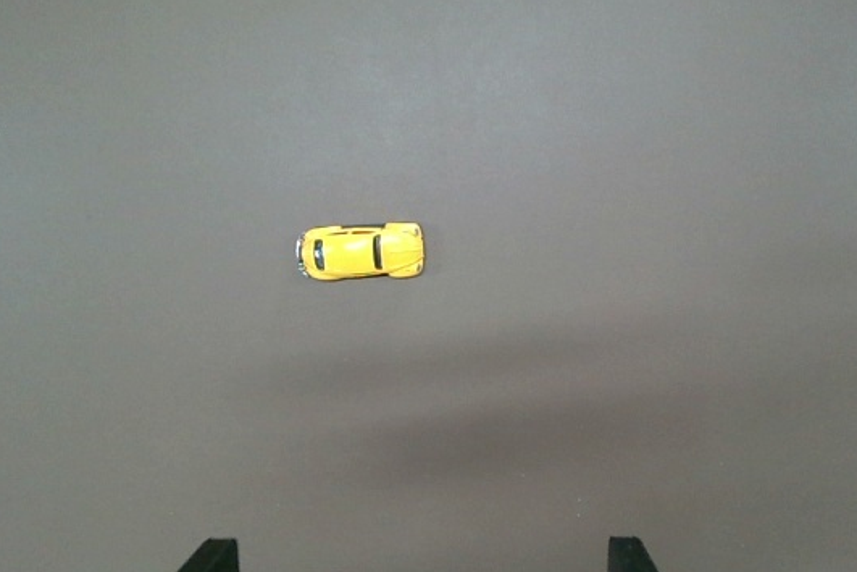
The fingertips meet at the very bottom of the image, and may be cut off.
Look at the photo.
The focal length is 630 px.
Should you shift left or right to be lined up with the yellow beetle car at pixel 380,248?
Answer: Left
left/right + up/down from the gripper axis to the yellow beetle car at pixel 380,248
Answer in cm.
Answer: Left 6.3 cm / up 8.3 cm
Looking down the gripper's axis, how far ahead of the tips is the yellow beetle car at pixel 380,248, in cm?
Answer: 38.1 cm
